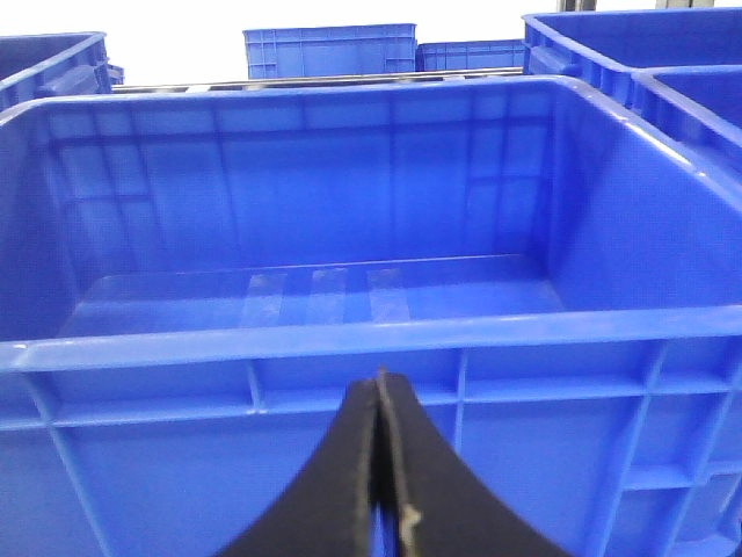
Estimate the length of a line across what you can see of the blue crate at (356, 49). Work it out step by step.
True span ≈ 40.7 cm
Edge pixels: (247, 54), (414, 47)
Span in the image = √((414 - 247)² + (54 - 47)²) = 167 px
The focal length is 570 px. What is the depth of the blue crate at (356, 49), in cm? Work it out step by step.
Distance = focal length × true span / span in the image = 570 × 40.7 / 167 = 138.9 cm
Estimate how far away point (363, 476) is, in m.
0.079
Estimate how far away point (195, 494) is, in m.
0.214
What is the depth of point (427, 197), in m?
0.487
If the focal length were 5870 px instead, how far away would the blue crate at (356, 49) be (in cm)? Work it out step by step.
Distance = focal length × true span / span in the image = 5870 × 40.7 / 167 = 1430.6 cm
